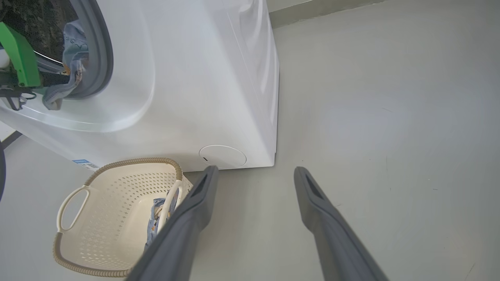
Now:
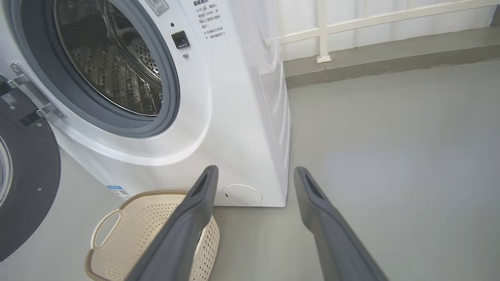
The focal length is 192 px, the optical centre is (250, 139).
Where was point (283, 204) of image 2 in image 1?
[271, 163]
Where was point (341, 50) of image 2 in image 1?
out of view
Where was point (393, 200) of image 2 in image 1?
[399, 149]
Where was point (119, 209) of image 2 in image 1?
[85, 185]
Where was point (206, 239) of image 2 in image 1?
hidden
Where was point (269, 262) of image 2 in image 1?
[258, 227]
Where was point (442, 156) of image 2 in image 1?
[456, 94]
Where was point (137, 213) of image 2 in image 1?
[108, 187]
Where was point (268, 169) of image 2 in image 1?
[247, 125]
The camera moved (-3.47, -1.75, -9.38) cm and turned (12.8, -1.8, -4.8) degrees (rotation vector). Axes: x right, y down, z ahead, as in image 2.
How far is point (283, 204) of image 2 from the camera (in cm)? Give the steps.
Match in image 1: (271, 163)
Lens distortion: small
Without the rotation = (271, 163) rotated by (-12.8, 1.8, 4.8) degrees = (274, 211)
Parallax in x = 274 − 283 = -9 px, too small to triangulate
Depth by eye ≈ 51.5 cm
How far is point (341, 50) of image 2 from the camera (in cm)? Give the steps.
Match in image 1: out of view, so can't triangulate
Depth by eye ≈ 107.3 cm
